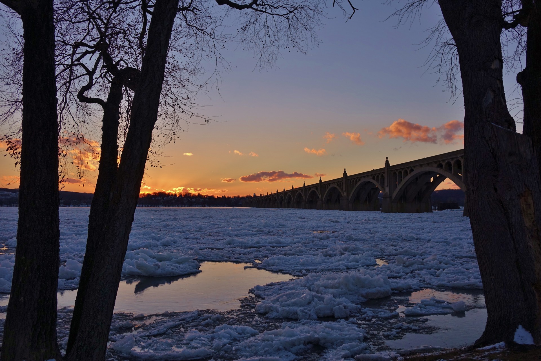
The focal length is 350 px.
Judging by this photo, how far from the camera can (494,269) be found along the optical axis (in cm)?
370

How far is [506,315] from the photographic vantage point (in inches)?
141

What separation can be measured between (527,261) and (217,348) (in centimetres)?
350

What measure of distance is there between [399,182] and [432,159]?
32.7 ft

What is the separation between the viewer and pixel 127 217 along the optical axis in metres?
3.26

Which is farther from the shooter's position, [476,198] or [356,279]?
[356,279]

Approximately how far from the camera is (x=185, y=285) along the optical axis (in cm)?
767

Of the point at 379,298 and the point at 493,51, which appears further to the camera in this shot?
the point at 379,298

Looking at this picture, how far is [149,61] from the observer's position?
3348 millimetres

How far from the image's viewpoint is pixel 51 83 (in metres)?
3.16

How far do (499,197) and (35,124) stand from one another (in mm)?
4495

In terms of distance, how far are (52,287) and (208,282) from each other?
4943 mm

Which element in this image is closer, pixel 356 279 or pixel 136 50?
pixel 136 50

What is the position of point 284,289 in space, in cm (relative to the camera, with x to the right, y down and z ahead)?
(27, 211, 686)

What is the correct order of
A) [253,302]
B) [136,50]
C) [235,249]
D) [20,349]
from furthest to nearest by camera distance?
[235,249], [253,302], [136,50], [20,349]

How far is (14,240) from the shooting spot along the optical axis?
16.2 m

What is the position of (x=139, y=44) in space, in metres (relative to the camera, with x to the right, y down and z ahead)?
(-1.82, -1.89, 4.89)

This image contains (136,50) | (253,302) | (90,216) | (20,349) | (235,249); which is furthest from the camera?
(235,249)

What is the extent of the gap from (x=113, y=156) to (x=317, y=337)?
3297 millimetres

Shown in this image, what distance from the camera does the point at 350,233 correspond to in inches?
695

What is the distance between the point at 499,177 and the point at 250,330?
11.5ft

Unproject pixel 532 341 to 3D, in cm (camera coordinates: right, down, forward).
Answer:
(249, 153, 336)

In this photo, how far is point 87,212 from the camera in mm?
67812
